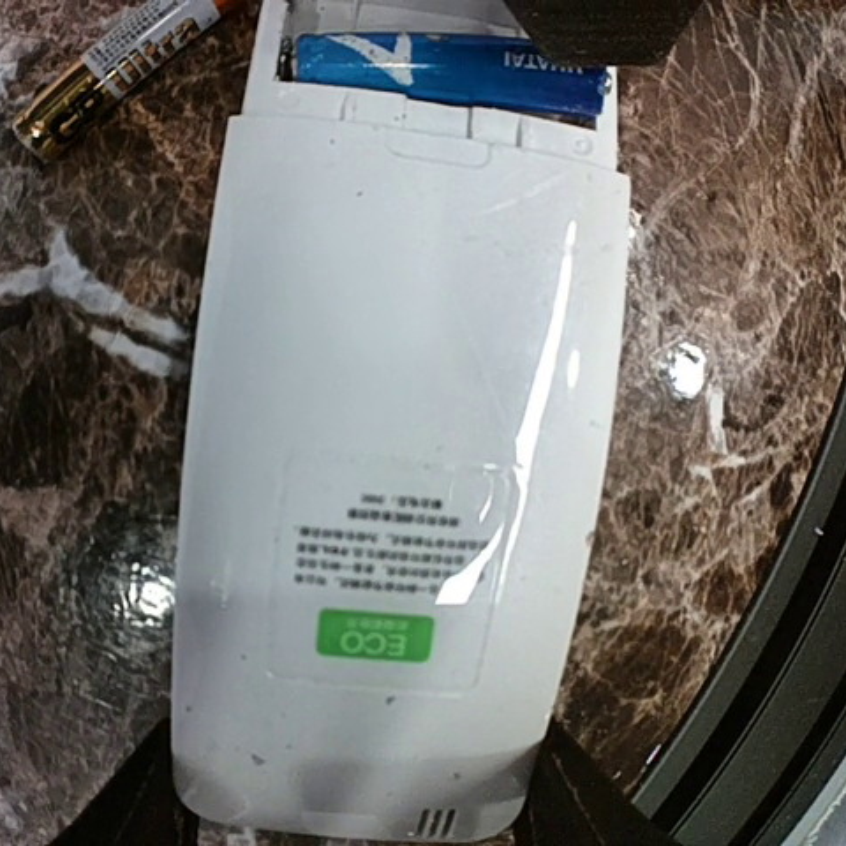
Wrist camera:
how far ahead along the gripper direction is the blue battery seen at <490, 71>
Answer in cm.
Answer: 2.0 centimeters
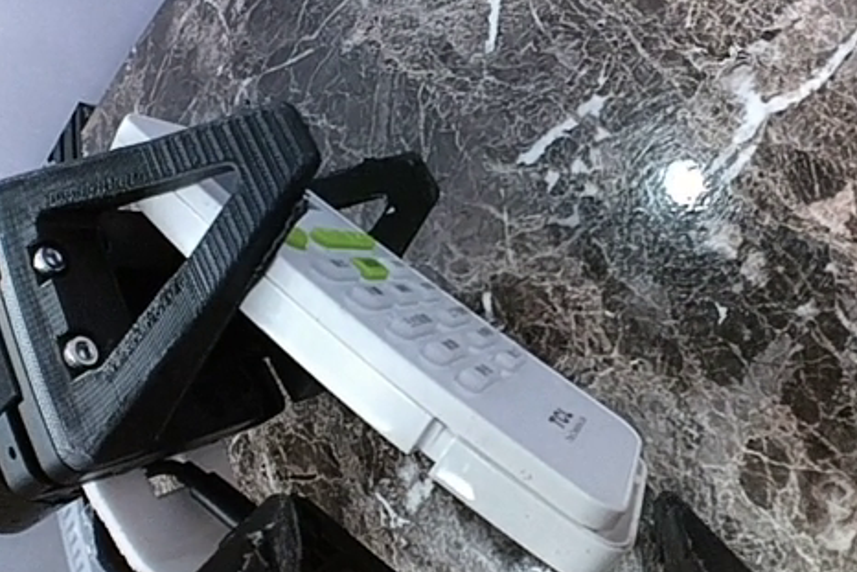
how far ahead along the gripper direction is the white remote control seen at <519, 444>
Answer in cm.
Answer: 0.9 centimeters
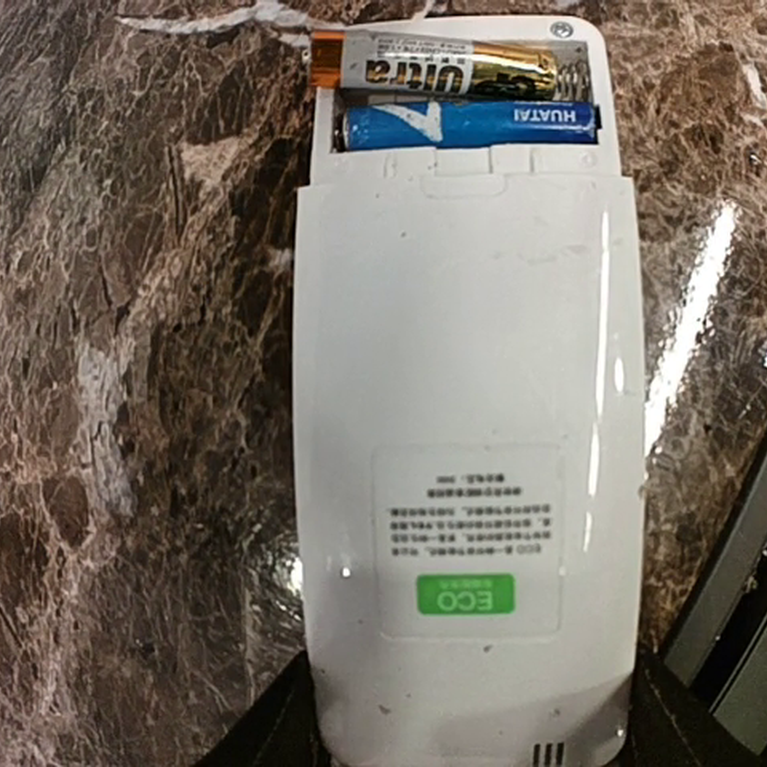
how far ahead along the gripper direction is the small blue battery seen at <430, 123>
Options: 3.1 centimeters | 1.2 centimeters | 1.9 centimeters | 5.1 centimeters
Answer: 3.1 centimeters
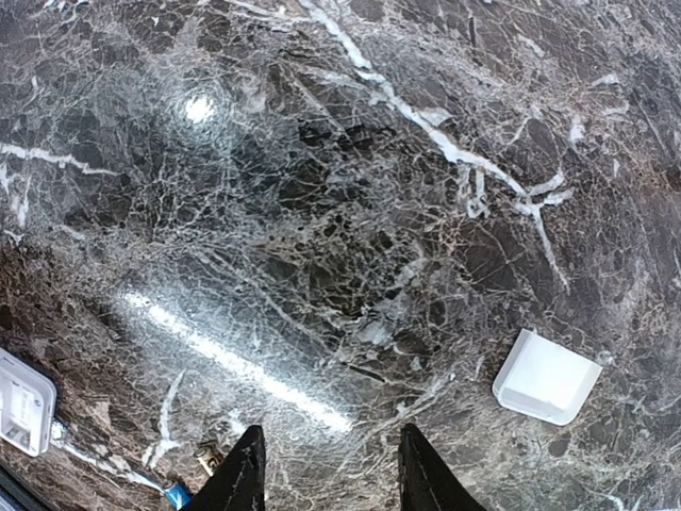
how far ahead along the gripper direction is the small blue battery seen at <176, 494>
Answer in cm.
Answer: 2.4 centimeters
